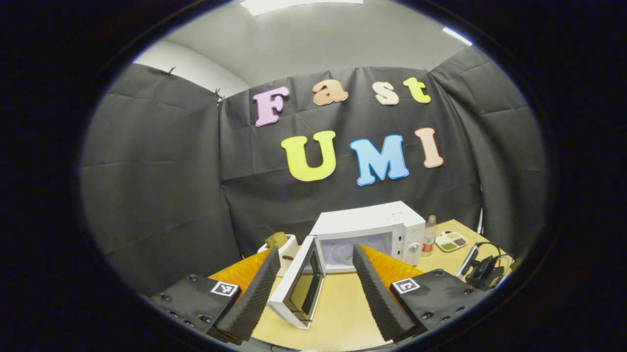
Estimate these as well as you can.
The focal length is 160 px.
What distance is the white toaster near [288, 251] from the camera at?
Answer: 66.2 cm.
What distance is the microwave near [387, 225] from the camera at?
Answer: 50.4 cm.
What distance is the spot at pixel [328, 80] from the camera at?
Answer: 102.0 cm.
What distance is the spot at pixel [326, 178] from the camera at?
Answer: 97.7 cm.
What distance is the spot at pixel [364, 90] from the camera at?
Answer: 96.5 cm.
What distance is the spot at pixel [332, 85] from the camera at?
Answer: 101.1 cm.
